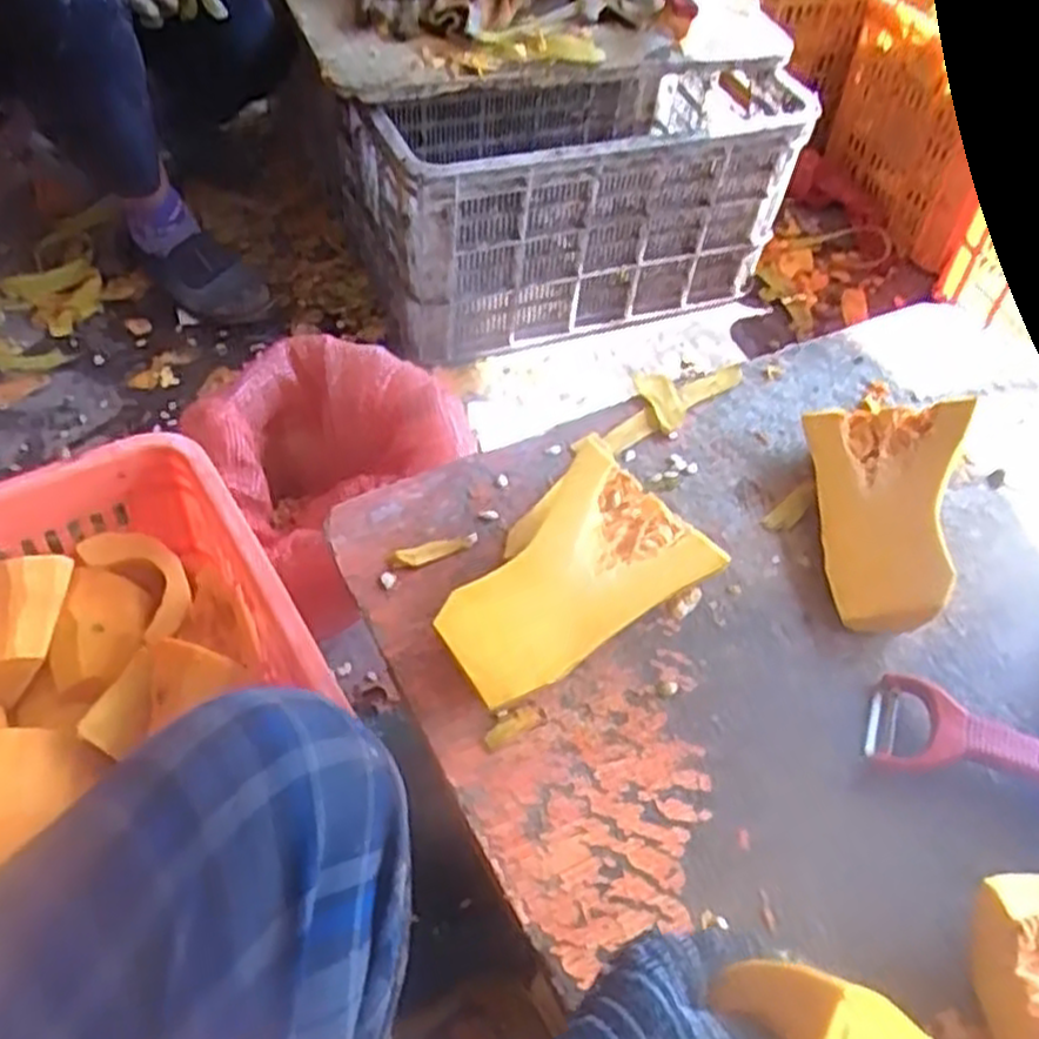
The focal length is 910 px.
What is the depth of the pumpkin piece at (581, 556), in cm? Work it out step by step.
Edge pixels: (658, 498), (479, 696)
True span: about 15.8 cm
Span in the image = sqrt((658 - 479)^2 + (696 - 498)^2) = 267 px
Depth = focal length * true span / span in the image = 910 * 15.8 / 267 = 53.9 cm
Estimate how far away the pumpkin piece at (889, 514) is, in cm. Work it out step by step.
Edge pixels: (889, 406), (889, 633)
True span: about 14.4 cm
Span in the image = 633 - 406 = 227 px
Depth = focal length * true span / span in the image = 910 * 14.4 / 227 = 57.7 cm
